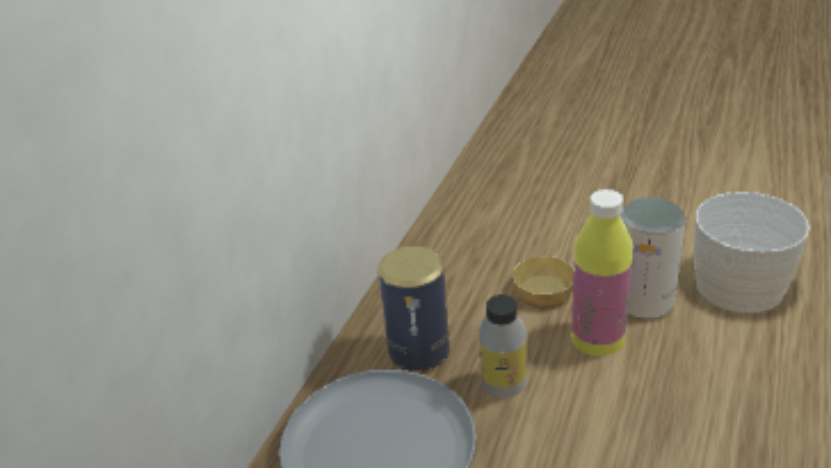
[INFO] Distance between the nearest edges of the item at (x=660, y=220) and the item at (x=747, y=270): 23 mm
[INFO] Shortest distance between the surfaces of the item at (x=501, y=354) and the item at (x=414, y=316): 44 mm
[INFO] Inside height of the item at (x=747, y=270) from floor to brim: 88 mm
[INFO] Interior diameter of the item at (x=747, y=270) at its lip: 111 mm
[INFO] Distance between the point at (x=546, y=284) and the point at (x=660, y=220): 171 mm
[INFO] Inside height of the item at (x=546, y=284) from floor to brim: 24 mm
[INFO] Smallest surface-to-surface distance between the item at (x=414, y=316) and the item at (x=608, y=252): 132 mm
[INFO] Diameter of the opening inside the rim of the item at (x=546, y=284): 69 mm
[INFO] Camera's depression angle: 35 deg
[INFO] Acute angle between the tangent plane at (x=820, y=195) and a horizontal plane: 0 deg
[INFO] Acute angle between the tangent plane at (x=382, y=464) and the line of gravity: 90 deg
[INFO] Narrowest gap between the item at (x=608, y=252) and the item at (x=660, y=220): 20 mm
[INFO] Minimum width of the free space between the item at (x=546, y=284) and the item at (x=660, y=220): 43 mm
